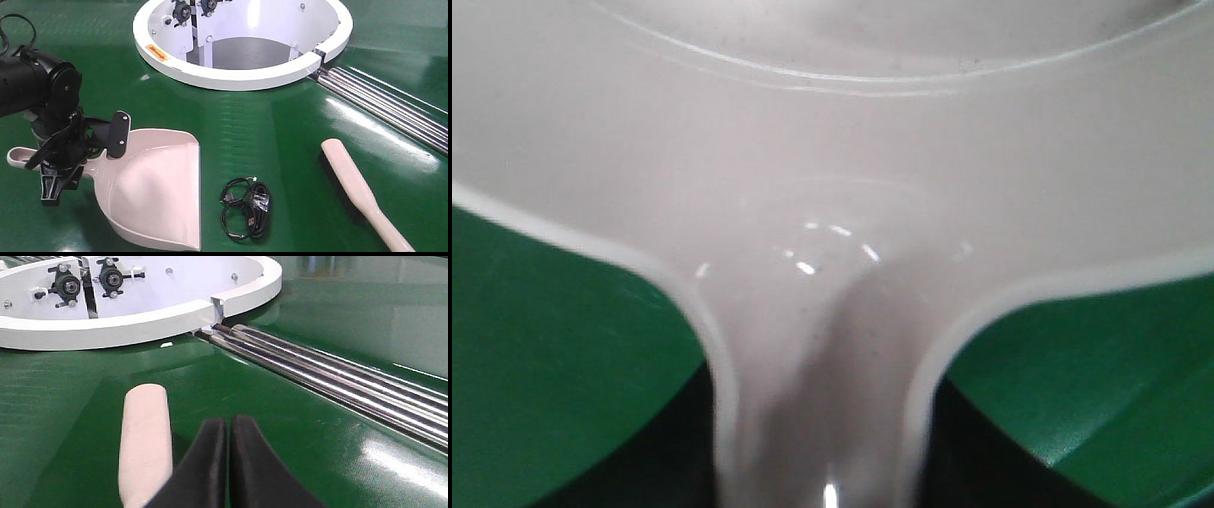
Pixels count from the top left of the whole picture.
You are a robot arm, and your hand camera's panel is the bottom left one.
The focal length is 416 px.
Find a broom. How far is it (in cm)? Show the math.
Pixel: (144, 440)
Endpoints: (119, 454), (172, 454)
Size in the image = 172 - 119 = 53 px
True size ≈ 4.0 cm
Depth = focal length * true size / size in the image = 416 * 4.0 / 53 = 31.4 cm
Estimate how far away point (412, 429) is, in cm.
41.0
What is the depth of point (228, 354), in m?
0.582
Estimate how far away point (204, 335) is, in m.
0.658
